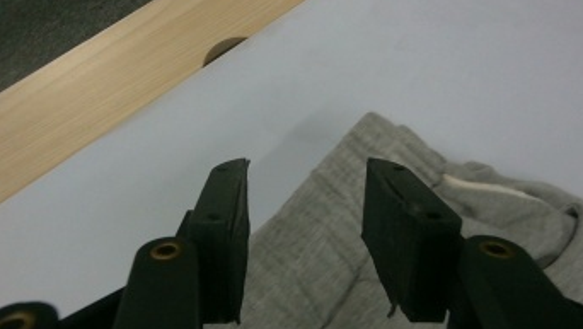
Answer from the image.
camera to the notch distance pls -> 256 mm
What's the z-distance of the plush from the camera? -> no plush in view
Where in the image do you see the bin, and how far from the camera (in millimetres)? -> can't see any bin
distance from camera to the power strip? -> not in the image
